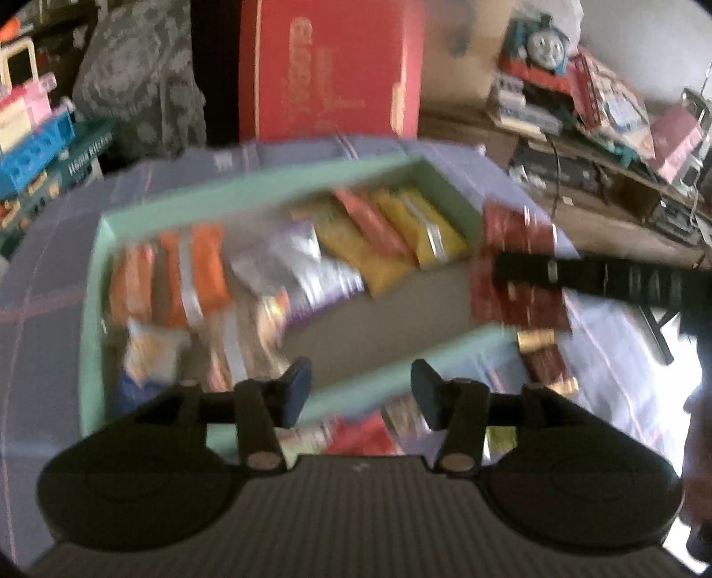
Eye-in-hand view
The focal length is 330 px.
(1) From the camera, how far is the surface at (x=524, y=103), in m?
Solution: 0.663 meters
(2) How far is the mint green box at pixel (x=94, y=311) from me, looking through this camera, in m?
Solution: 0.210 meters
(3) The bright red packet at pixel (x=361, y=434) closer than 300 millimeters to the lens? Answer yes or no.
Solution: yes
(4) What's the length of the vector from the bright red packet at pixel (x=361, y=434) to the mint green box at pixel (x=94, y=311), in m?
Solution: 0.238 meters
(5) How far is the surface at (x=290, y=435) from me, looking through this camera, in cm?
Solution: 20.9 centimeters
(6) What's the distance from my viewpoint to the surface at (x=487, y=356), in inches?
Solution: 11.1 inches
